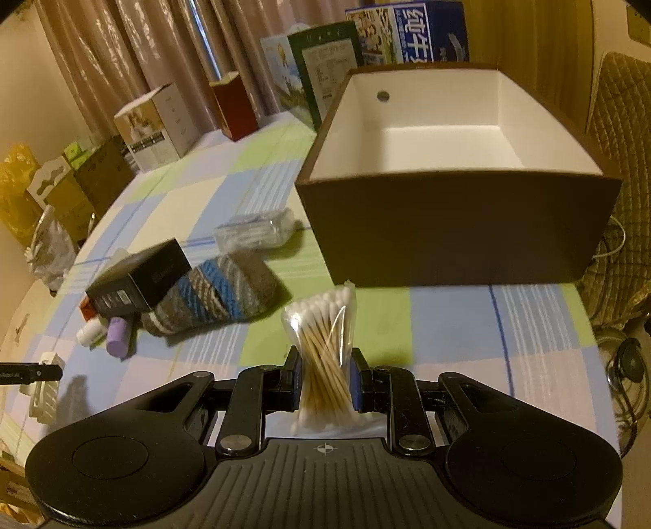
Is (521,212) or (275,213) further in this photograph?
(275,213)

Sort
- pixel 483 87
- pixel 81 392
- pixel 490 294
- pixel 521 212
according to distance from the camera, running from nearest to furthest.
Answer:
pixel 521 212
pixel 490 294
pixel 81 392
pixel 483 87

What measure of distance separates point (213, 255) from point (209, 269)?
75 mm

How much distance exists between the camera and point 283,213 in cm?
32.9

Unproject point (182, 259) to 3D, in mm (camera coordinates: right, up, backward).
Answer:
(-156, 25, -308)

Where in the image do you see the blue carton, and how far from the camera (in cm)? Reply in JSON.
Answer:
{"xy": [422, 29], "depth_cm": 35.2}

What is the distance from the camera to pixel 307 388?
12.4 centimetres

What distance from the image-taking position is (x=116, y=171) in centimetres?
114.1

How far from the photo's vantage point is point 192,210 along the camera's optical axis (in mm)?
450

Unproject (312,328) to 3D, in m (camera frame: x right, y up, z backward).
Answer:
(-0.006, -0.021, -0.134)

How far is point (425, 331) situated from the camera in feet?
0.756

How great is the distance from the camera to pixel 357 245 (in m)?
0.230

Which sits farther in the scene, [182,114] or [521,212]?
[182,114]

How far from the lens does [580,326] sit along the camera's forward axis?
0.619ft

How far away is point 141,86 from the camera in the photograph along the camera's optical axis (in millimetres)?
1164

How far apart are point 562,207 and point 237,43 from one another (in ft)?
4.974

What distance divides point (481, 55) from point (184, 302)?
2.434ft

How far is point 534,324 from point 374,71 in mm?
409
